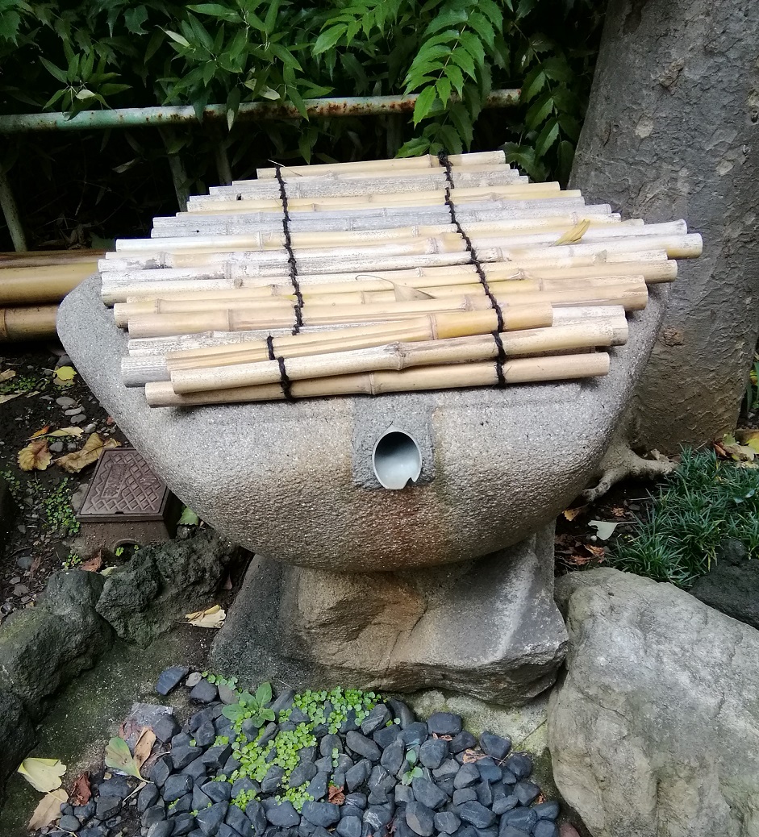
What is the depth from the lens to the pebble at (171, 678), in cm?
204.9
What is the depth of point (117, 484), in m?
2.408
